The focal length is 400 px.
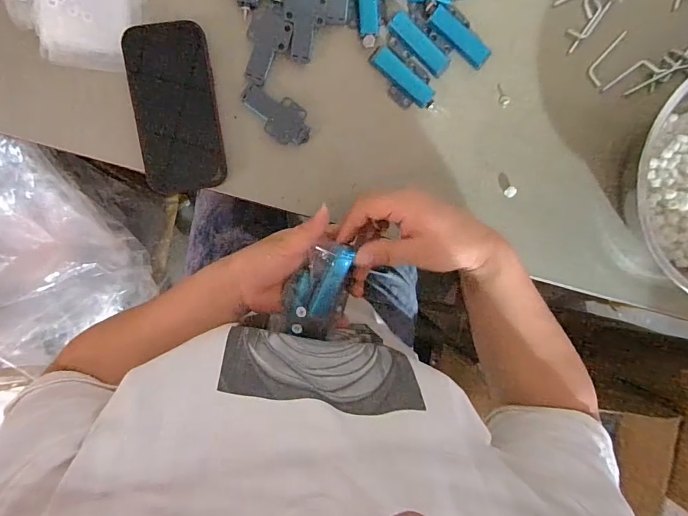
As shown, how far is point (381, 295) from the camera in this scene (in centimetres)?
61.0

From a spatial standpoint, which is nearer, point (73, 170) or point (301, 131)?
point (301, 131)

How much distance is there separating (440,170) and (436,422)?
0.28m

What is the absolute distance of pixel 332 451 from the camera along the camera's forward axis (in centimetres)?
26.6

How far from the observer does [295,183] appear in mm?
441

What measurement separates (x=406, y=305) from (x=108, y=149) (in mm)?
451

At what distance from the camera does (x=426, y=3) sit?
434 millimetres

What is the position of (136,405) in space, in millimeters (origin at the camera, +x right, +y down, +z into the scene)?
(-142, 100, 261)

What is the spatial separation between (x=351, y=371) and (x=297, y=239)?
120 mm

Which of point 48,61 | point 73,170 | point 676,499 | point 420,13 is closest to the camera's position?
point 48,61

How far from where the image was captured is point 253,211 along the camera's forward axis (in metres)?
0.57

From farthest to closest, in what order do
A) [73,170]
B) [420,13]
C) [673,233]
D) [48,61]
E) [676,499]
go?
[73,170] > [676,499] > [673,233] > [420,13] > [48,61]

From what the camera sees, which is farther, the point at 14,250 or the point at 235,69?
the point at 14,250

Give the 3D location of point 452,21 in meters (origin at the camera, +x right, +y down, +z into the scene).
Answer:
(0.112, -0.250, 0.442)

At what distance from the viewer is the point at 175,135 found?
0.40 m

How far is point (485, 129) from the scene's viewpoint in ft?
1.55

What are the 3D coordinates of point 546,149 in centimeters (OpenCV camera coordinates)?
(22.6, -12.3, 48.5)

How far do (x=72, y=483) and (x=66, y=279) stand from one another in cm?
58.0

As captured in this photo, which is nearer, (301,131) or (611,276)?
(301,131)

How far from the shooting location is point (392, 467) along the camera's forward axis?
0.26 meters

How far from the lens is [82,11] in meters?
0.37

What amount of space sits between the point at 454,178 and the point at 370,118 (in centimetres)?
11.6

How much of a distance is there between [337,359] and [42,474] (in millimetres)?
212
